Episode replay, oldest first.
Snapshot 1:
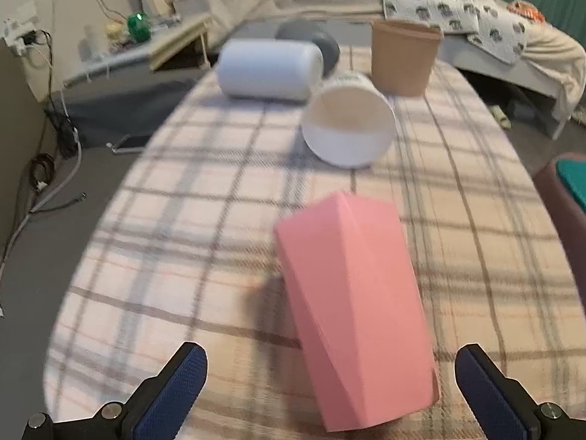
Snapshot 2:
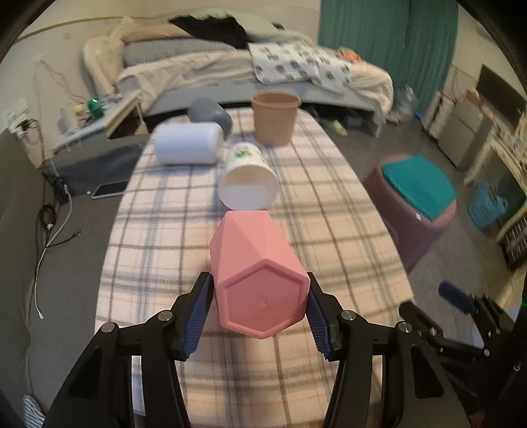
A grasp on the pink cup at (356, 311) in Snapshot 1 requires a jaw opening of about 2.2 in.
